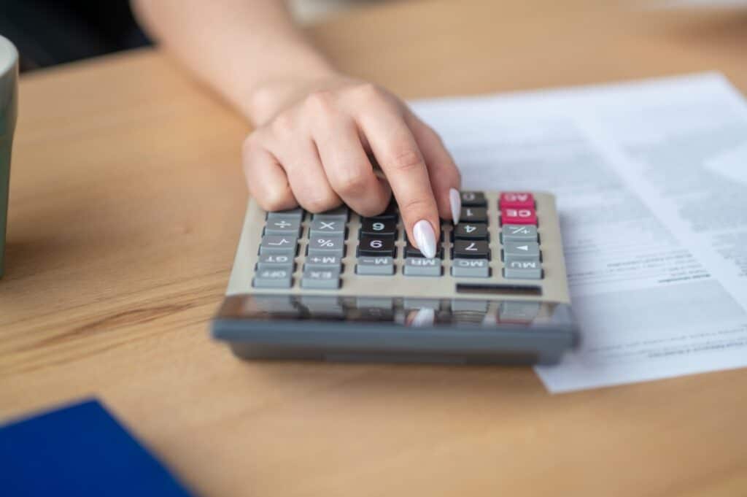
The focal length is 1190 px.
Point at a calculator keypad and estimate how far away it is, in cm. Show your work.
Position in the image: (392, 245)
Endpoints: (259, 254), (539, 236)
Apparent size = sqrt((539 - 259)^2 + (254 - 236)^2) = 281 px
True size ≈ 12.3 cm
Depth = focal length * true size / apparent size = 1190 * 12.3 / 281 = 52.1 cm
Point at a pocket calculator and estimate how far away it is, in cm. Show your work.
Position in the image: (400, 287)
Endpoints: (227, 293), (564, 281)
Apparent size = sqrt((564 - 227)^2 + (293 - 281)^2) = 337 px
True size ≈ 14.2 cm
Depth = focal length * true size / apparent size = 1190 * 14.2 / 337 = 50.1 cm
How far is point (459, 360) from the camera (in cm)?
48.7
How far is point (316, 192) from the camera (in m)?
0.541
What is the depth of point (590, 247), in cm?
55.6
